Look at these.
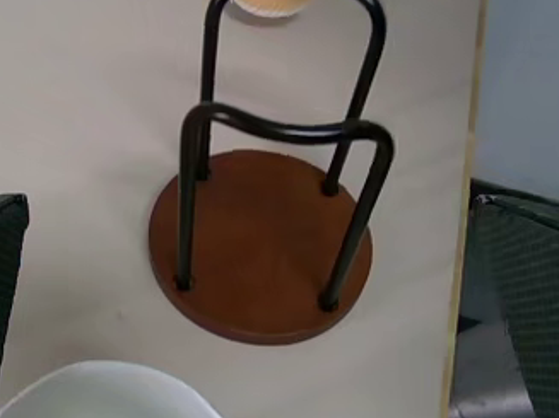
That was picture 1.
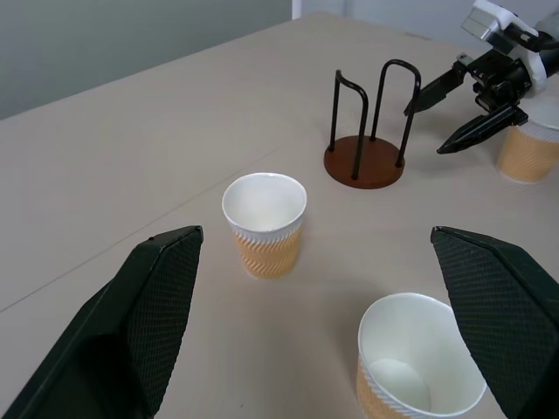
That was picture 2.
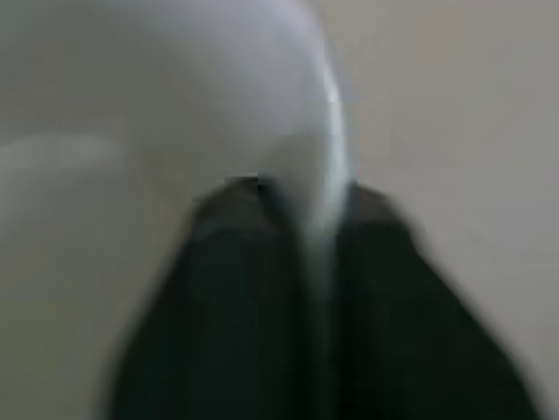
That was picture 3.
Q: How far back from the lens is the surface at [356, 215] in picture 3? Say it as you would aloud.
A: Eight centimetres
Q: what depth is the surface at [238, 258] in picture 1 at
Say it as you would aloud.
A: Thirty-one centimetres
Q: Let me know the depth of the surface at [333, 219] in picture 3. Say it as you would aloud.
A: Eight centimetres
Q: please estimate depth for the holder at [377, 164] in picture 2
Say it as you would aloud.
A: Forty-four centimetres
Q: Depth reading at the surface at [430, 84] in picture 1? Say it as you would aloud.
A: Forty-one centimetres
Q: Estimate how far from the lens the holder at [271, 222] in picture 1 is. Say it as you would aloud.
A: Thirty-three centimetres
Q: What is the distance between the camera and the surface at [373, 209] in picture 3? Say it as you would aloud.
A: Eight centimetres
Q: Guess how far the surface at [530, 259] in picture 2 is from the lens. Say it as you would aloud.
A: Seven centimetres
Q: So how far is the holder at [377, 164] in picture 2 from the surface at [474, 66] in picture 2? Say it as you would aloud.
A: Fifteen centimetres
